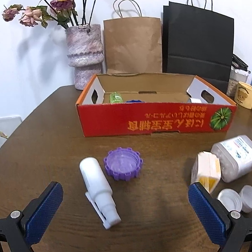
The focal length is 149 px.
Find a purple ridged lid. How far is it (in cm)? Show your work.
Location: (123, 163)
Opposite edges: (103, 163), (142, 165)
Span in the image = sqrt((142 - 103)^2 + (165 - 163)^2) = 39 px
True span ≈ 5.3 cm
Distance from the camera = focal length * true span / span in the image = 149 * 5.3 / 39 = 20.2 cm
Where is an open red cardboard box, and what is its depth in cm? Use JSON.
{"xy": [156, 121], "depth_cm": 26.4}
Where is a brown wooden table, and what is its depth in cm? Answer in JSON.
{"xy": [29, 143], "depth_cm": 27.5}
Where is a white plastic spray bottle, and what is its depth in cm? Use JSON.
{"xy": [98, 187], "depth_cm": 16.5}
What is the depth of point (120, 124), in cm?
26.5
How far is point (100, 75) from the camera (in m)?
0.413
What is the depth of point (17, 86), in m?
0.593
